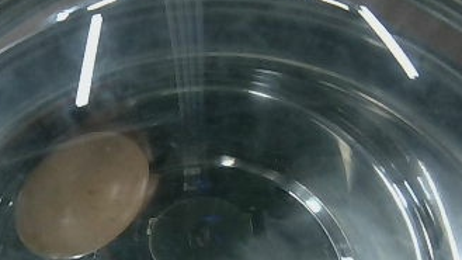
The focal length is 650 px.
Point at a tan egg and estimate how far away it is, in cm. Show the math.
Location: (83, 194)
Edges: (29, 249), (136, 142)
Span in the image = √((136 - 29)² + (249 - 142)²) = 151 px
Real span ≈ 5.9 cm
Depth = focal length · real span / span in the image = 650 · 5.9 / 151 = 25.4 cm
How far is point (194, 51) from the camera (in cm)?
22.3
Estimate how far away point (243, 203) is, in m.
0.279
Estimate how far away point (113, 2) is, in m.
0.203
